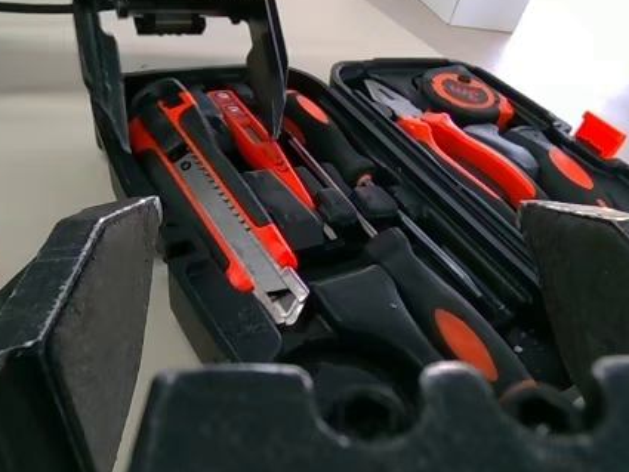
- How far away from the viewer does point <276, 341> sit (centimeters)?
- It's 20.8 cm away.
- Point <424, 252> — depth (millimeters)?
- It's roughly 266 mm from the lens.
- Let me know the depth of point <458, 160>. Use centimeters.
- Depth: 33.3 cm.
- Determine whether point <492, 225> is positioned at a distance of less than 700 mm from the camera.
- Yes.
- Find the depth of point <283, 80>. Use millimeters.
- Somewhere near 294 mm.
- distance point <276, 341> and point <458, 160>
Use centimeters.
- Best guess: 17.6 cm.
